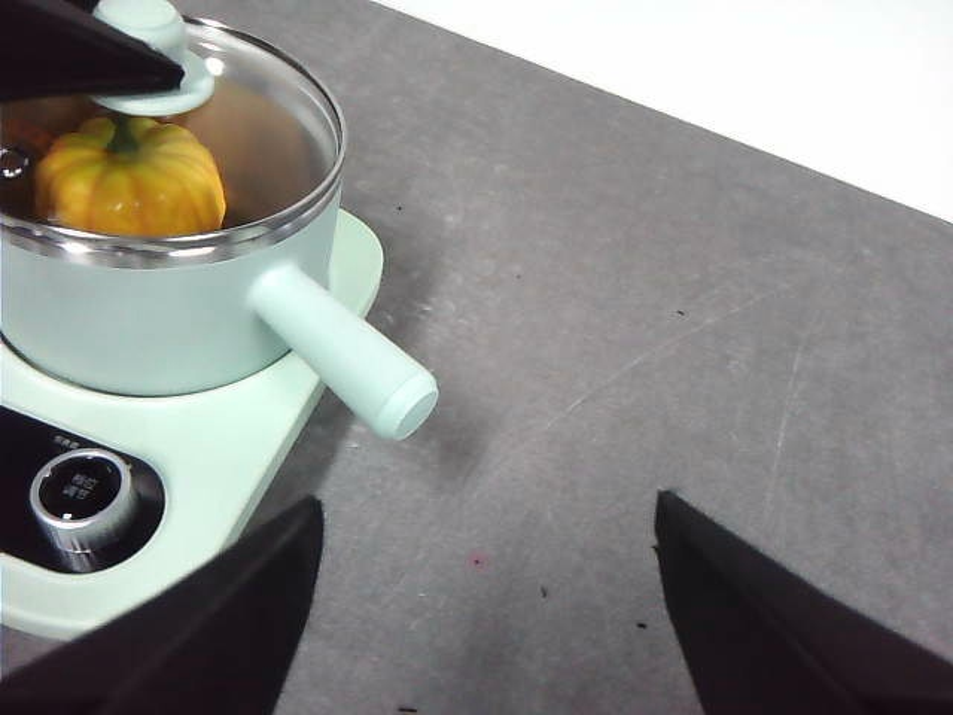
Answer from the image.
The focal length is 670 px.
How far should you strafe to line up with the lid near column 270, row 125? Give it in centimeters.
It comes to 10.7 centimeters to the left.
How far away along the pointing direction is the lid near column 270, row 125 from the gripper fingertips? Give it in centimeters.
24.3 centimeters in the pointing direction.
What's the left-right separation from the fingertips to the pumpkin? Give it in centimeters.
From here, 16.2 centimeters to the left.
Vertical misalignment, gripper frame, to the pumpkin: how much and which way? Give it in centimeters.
3.8 centimeters up relative to the gripper axis.
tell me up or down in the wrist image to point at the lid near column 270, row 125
Shift up, then it points at the lid near column 270, row 125.
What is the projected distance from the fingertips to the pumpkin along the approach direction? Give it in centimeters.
20.7 centimeters along the approach axis.
